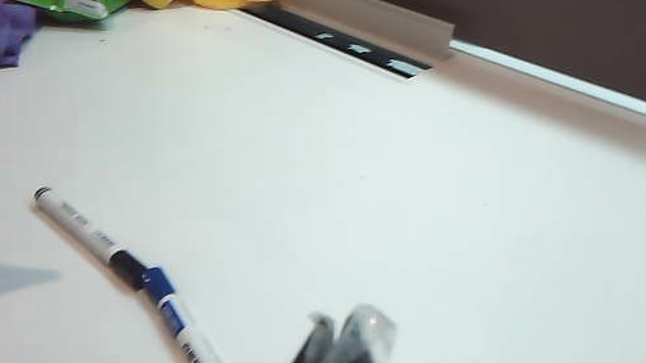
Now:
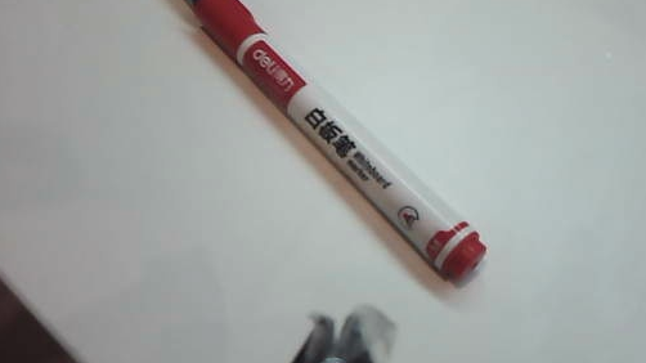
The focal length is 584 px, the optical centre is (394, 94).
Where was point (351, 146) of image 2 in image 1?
out of view
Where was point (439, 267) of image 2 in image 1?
out of view
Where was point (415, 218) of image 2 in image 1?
out of view
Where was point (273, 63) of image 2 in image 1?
out of view
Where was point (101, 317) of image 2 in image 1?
out of view
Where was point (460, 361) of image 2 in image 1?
out of view
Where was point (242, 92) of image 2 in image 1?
out of view
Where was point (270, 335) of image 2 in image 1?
out of view
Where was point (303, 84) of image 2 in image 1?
out of view
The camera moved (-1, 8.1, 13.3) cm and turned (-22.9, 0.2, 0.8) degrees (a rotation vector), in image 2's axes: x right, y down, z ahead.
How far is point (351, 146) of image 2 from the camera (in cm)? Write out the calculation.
Match in image 1: out of view, so can't triangulate
Estimated depth ≈ 18.7 cm
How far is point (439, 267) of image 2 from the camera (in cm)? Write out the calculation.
Match in image 1: out of view, so can't triangulate
Estimated depth ≈ 16.5 cm
